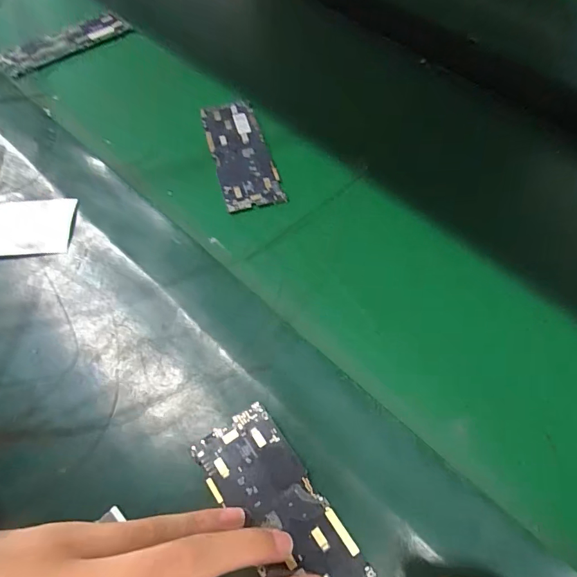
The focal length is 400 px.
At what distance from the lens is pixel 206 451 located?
0.212 metres

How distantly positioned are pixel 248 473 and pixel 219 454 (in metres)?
0.020

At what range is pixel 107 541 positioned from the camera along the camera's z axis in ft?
0.503

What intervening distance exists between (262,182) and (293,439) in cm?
20.2

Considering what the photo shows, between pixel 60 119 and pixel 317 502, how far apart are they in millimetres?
348

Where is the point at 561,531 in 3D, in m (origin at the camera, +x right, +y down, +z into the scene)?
(0.136, 0.120, 0.165)

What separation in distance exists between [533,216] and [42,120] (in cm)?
41.4

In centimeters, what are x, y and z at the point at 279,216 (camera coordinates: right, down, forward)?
(-0.3, -5.1, 31.5)

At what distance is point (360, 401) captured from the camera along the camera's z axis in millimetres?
217

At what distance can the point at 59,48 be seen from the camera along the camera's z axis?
0.346 metres

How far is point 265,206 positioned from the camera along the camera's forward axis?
0.321 m

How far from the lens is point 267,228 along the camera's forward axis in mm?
310

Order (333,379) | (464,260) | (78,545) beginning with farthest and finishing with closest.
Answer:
1. (464,260)
2. (333,379)
3. (78,545)

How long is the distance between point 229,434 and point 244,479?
0.026 meters

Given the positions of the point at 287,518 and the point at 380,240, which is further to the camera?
the point at 380,240

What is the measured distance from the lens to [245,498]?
19.5 centimetres

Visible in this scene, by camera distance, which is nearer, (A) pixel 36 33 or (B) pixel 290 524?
(B) pixel 290 524

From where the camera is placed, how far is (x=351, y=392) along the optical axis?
8.68 inches

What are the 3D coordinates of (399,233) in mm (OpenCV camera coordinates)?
(85, -39, 299)

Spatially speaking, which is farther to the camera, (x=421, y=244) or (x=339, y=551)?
(x=421, y=244)

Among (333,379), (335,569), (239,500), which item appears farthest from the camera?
(333,379)

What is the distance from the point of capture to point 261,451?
20.7 centimetres

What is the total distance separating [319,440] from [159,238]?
19.1cm
